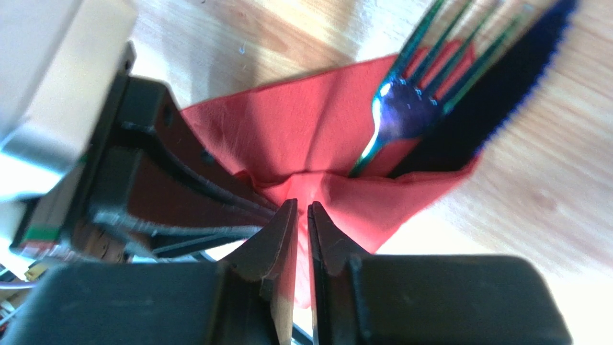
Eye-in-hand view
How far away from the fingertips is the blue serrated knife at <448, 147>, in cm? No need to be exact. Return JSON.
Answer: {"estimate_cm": 7}
